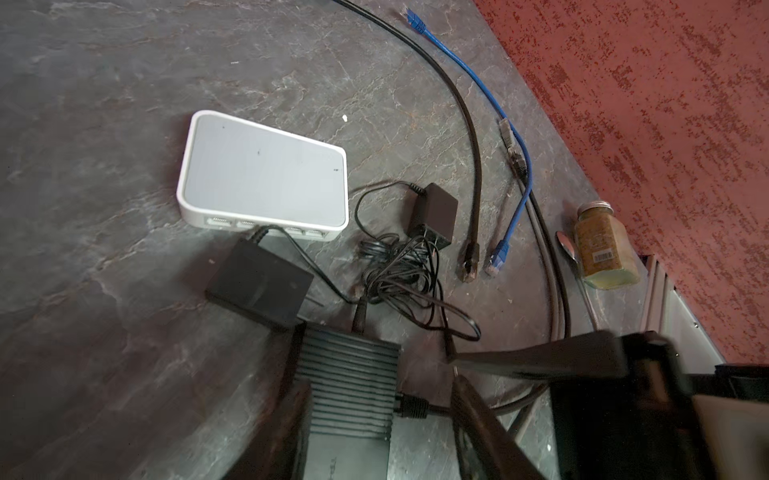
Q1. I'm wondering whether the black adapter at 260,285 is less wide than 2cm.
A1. Nope

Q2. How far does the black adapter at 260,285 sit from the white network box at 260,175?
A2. I get 7.0cm.

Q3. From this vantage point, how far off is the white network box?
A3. About 17.9cm from the camera.

